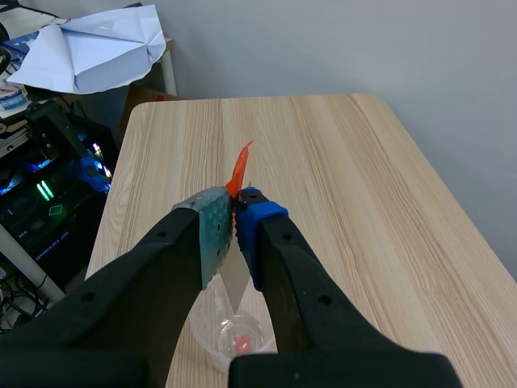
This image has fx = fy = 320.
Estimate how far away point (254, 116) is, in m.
0.705
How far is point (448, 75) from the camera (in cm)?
67.9
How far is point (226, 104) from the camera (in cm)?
73.9
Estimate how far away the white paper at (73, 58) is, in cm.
72.5
